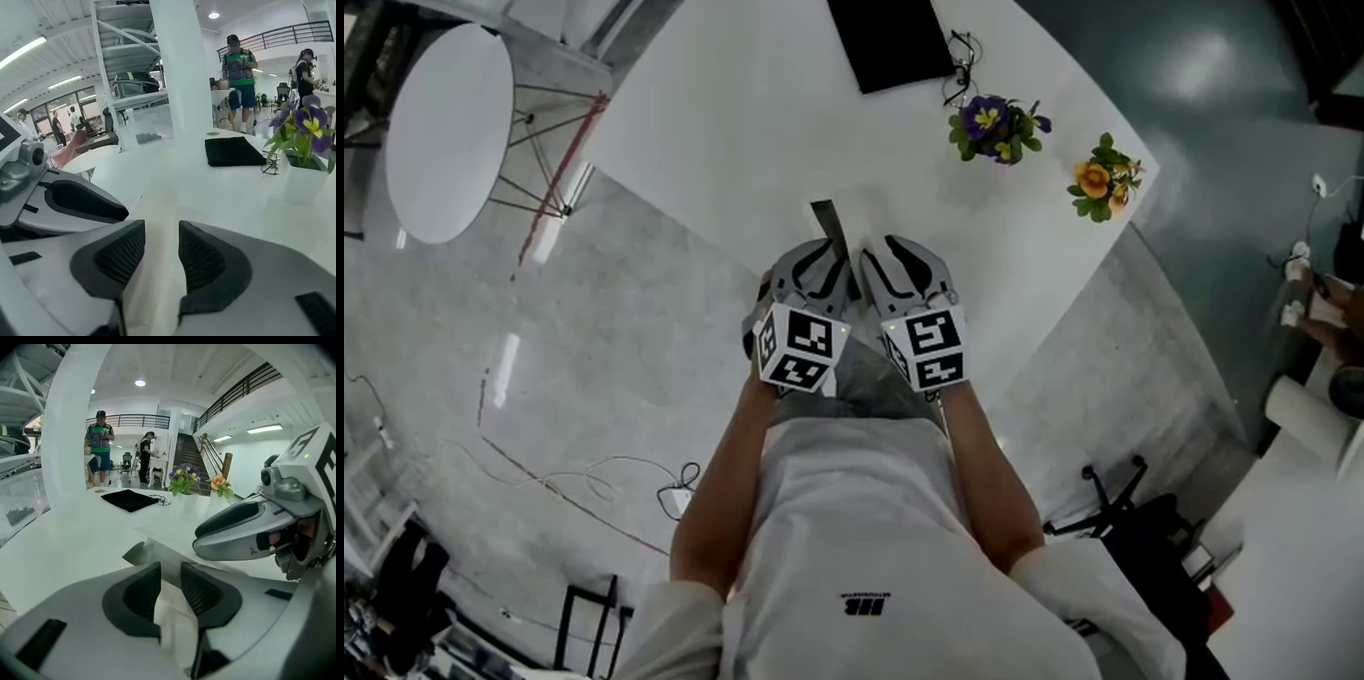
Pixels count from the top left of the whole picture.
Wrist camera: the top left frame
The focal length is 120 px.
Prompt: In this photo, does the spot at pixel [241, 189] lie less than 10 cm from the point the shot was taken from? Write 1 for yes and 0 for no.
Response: 0

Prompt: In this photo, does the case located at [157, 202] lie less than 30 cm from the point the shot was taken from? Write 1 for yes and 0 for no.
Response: 1

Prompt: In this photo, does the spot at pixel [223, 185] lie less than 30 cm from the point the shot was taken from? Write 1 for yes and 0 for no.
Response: 1

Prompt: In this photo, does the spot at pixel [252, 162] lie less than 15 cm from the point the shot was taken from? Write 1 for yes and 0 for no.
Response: 0

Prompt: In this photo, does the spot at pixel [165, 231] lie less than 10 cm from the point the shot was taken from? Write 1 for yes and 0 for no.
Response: 0

